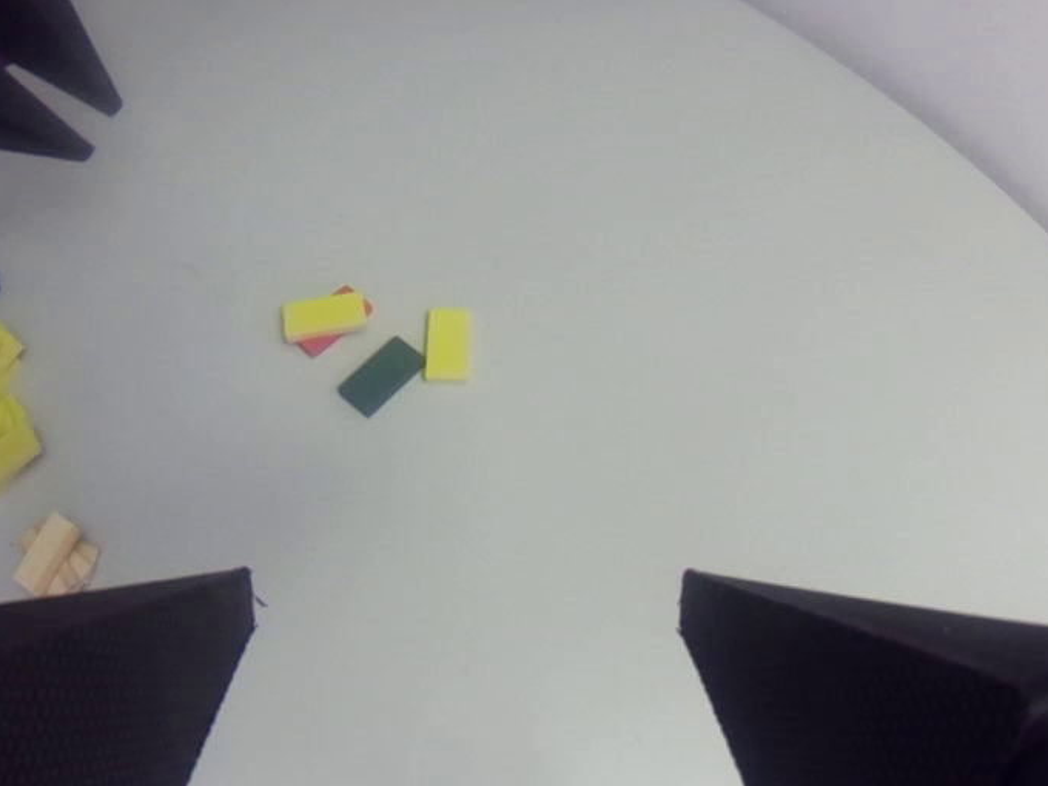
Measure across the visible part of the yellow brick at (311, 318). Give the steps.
Real span ≈ 4.2 cm
Edges: (283, 323), (363, 309)
Span in pixels = √((363 − 283)² + (323 − 309)²) = 81 px
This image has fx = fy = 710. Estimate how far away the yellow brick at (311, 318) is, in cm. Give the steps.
Distance from the camera = focal length × real span ÷ span in pixels = 710 × 4.2 ÷ 81 = 36.8 cm
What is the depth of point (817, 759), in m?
0.07
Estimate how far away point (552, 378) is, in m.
0.35
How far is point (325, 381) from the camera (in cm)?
34.6
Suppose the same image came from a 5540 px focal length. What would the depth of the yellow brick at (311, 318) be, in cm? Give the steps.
Distance from the camera = focal length × real span ÷ span in pixels = 5540 × 4.2 ÷ 81 = 287.3 cm
